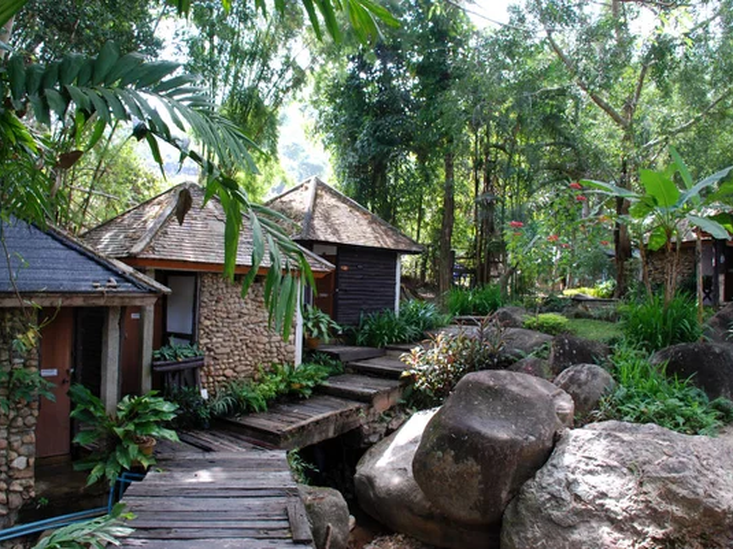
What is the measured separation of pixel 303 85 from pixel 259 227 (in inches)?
531

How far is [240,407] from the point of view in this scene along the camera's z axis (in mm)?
8635

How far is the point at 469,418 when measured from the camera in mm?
6721

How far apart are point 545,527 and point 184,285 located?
21.3 feet

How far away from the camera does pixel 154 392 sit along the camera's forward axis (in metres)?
6.68

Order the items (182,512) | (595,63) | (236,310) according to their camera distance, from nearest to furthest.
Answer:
1. (182,512)
2. (236,310)
3. (595,63)

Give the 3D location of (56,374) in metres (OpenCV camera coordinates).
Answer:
(-4.27, 1.38, 7.30)

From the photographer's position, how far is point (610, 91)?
571 inches

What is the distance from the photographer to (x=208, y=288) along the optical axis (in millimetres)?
8800

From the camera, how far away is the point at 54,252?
21.5ft

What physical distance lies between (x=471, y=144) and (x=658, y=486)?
12.5 meters

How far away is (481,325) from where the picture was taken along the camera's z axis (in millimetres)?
9881

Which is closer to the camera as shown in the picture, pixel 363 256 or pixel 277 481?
pixel 277 481

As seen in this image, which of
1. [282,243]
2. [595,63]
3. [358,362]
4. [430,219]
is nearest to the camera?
[282,243]

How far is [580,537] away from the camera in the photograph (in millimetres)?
5676

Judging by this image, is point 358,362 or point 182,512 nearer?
point 182,512

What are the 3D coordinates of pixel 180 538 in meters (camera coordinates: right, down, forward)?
(-1.60, 2.26, 4.57)

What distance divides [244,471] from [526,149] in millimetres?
12018

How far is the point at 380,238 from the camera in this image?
43.7 feet

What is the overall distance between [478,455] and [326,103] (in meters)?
14.9

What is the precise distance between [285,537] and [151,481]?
6.25 feet

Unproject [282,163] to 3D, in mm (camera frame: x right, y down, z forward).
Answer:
(-3174, -4205, 20312)

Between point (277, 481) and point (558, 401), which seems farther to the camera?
point (558, 401)
